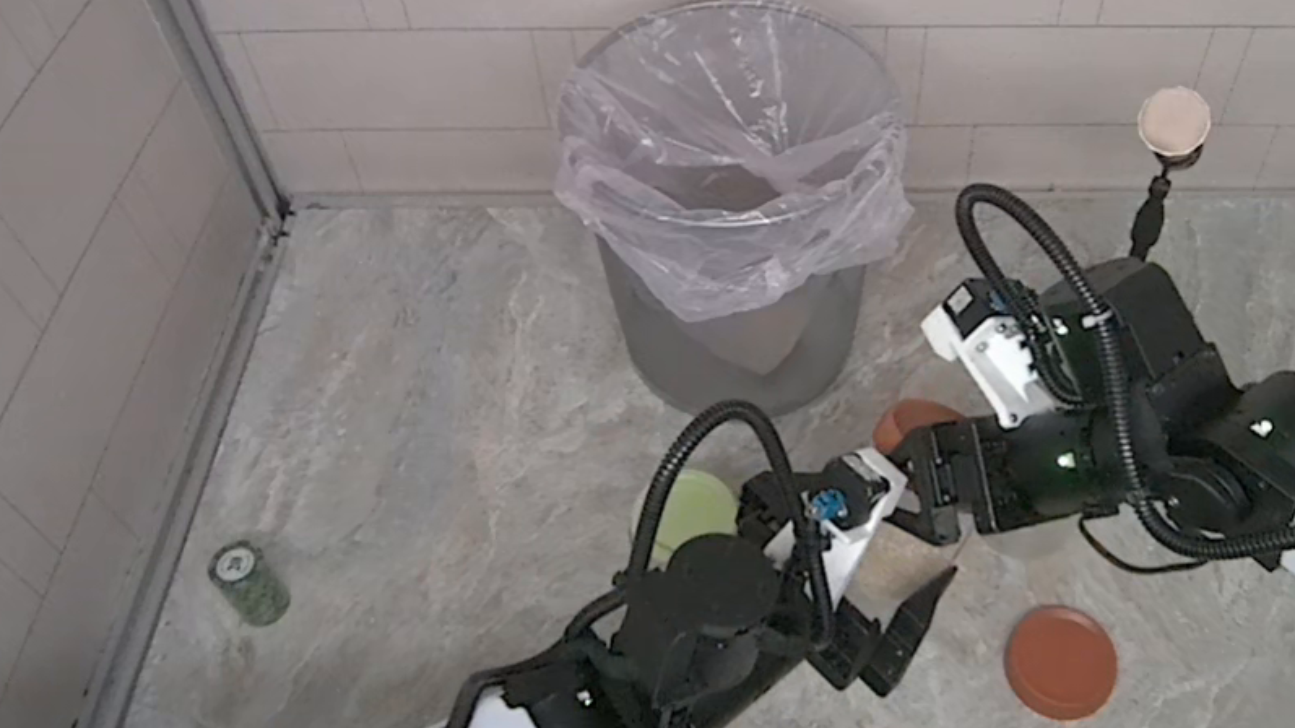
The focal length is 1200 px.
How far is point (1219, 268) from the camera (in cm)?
118.0
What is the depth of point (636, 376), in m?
1.079
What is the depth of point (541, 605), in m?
0.943
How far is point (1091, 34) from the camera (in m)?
1.125
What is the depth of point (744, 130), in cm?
101.7
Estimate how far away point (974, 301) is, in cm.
70.3
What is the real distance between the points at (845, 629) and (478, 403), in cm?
50.6
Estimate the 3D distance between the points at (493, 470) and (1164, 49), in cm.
73.2
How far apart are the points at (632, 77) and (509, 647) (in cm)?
45.9
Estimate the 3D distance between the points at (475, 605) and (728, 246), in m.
0.357
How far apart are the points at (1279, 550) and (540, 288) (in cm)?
77.3
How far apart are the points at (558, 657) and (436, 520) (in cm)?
39.8
